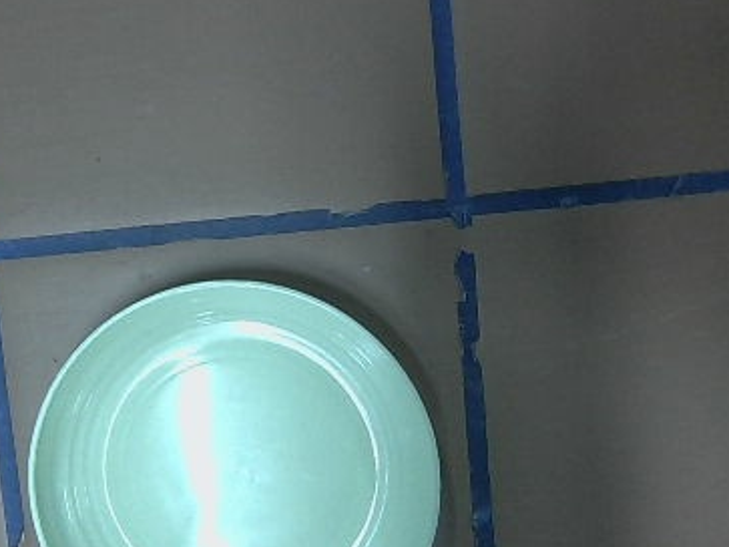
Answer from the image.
For this image, determine the depth of the point at x=306, y=206. [cm] Return JSON.

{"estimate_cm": 46.4}

distance from camera to the point at x=39, y=455? [cm] Return JSON.

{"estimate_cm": 45.6}

Depth of the point at x=631, y=477 from the viewer? [cm] Return JSON.

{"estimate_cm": 48.1}

how far is the point at x=306, y=206 from the point at x=274, y=286 in real life
[cm] Return JSON.

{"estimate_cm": 4.4}

